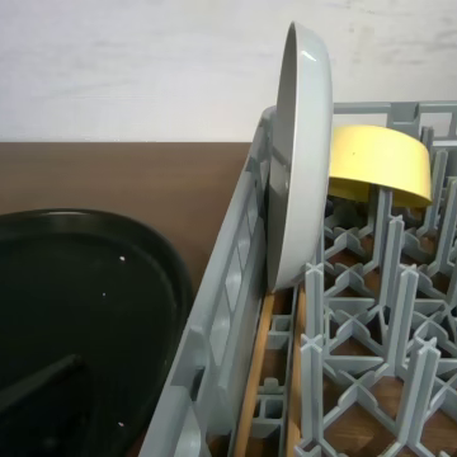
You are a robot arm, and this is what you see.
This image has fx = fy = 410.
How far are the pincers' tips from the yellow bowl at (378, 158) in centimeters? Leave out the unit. 23.3
